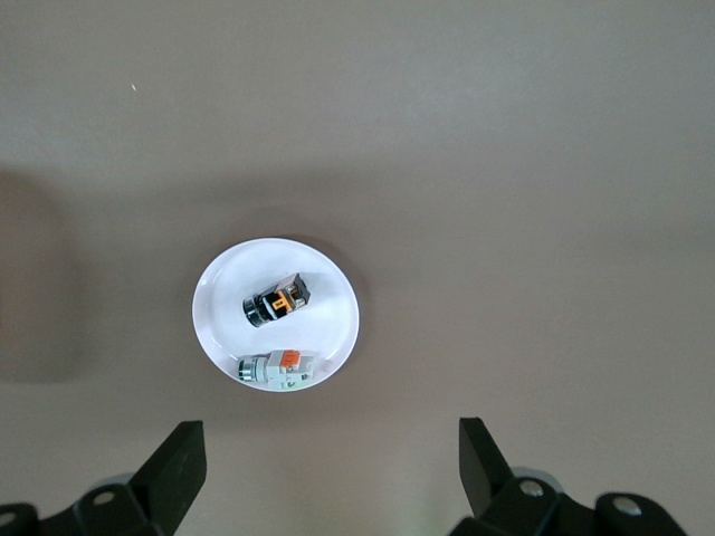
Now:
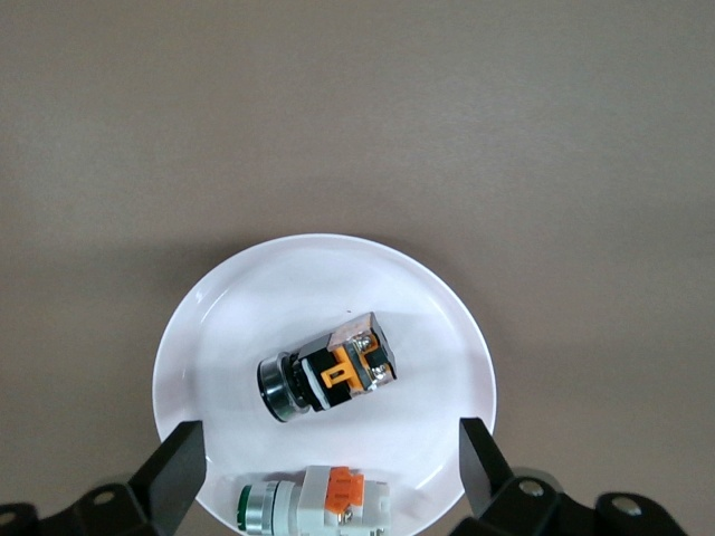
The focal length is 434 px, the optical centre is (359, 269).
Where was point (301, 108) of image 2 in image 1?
[254, 173]
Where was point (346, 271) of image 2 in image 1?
[283, 254]
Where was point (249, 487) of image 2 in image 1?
[243, 361]
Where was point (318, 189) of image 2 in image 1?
[267, 213]
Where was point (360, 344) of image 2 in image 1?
[289, 289]
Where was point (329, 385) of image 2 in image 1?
[276, 309]
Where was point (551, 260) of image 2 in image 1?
[385, 244]
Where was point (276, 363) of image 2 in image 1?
[251, 300]
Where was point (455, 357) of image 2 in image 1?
[340, 293]
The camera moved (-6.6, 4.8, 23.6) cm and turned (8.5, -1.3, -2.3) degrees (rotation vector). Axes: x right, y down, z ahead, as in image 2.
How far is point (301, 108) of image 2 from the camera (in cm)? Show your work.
Same point in image 1: (254, 173)
Lens distortion: small
Corrected for the turn = (254, 173) rotated by (-8.5, 1.3, 2.3) degrees = (269, 235)
Disparity in y = 235 − 108 = 127 px
Pixels from centre = 235 − 269 = -34 px
Depth = (focal length × move down − pixels from centre × move ahead) ÷ disparity = (434 × 4.8 − (-34) × 23.6) ÷ 127 = (2083.2 − (-802.4)) ÷ 127 = 2885.6 ÷ 127 = 22.7 cm
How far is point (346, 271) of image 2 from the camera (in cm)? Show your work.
Same point in image 1: (283, 254)
Lens distortion: small
Corrected for the turn = (283, 254) rotated by (-8.5, 1.3, 2.3) degrees = (292, 316)
Disparity in x = 292 − 346 = -54 px
Pixels from centre = 292 − 359 = -67 px
Depth = (focal length × move right − pixels from centre × move ahead) ÷ disparity = (434 × (-6.6) − (-67) × 23.6) ÷ (-54) = (-2864.4 − (-1581.2)) ÷ (-54) = -1283.2 ÷ (-54) = 23.8 cm
